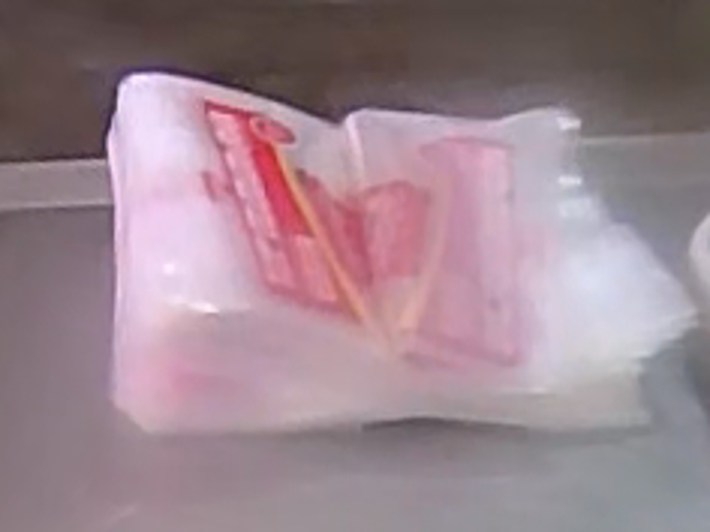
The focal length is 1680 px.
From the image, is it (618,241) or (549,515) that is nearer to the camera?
(549,515)

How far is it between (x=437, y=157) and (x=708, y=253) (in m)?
0.11

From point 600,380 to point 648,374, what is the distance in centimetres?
1.7

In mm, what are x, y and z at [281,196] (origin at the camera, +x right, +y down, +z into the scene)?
(-28, -26, 632)

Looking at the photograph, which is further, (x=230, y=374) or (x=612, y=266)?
(x=612, y=266)

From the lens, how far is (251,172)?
0.64 m

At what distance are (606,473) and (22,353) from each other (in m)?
0.22

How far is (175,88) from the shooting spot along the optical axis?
26.69 inches

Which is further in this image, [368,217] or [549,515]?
[368,217]

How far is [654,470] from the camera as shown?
0.61 metres

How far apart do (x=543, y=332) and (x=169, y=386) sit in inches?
5.37

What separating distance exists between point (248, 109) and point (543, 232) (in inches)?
4.97

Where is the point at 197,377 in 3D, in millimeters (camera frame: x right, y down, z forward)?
(-56, 39, 594)

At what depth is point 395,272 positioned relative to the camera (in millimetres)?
635

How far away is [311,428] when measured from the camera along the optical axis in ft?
2.02

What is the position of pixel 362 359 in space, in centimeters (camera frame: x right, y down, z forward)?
(0.2, 3.2, 58.5)

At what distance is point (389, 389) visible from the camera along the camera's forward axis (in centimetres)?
59.9

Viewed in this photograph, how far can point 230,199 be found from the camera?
24.64 inches

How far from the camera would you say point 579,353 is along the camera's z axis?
0.62 m

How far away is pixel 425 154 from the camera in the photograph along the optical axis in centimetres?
71.0
